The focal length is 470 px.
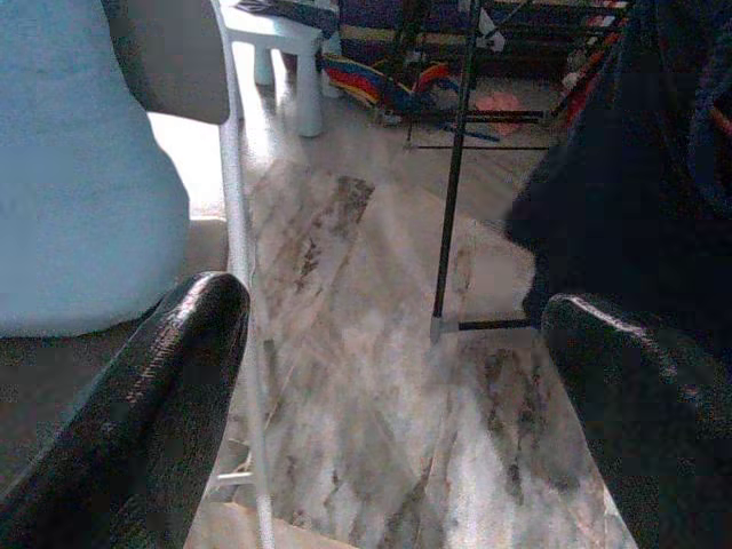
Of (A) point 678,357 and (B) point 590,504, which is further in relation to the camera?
(B) point 590,504

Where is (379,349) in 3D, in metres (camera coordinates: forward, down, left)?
(0.963, 0.162, -0.018)

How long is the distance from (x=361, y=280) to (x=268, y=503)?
0.537 m

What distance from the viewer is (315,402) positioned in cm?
87.9

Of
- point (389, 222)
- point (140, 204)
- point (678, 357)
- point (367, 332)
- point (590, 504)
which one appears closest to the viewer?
point (678, 357)

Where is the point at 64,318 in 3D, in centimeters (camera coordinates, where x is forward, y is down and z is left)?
(44.0, 4.6, 28.9)

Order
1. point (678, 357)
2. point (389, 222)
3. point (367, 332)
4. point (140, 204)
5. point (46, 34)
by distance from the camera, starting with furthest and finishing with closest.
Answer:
1. point (389, 222)
2. point (367, 332)
3. point (140, 204)
4. point (46, 34)
5. point (678, 357)

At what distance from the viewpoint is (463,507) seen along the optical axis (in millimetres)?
785

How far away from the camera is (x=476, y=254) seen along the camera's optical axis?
116.6 centimetres

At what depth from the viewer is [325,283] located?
1058 millimetres

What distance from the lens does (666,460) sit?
66 mm

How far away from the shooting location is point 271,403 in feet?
2.849

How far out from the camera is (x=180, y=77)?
0.432 metres

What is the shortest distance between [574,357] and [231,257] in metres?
0.484

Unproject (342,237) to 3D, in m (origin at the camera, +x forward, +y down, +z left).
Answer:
(1.152, -0.082, 0.068)

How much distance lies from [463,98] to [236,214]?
437 millimetres

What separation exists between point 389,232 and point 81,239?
32.75 inches

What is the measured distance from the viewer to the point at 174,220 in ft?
1.449

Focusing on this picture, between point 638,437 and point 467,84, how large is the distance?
747 millimetres

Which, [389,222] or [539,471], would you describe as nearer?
[539,471]

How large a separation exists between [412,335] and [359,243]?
11.06 inches

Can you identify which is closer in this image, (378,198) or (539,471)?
(539,471)

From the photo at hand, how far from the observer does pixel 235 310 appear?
90 mm
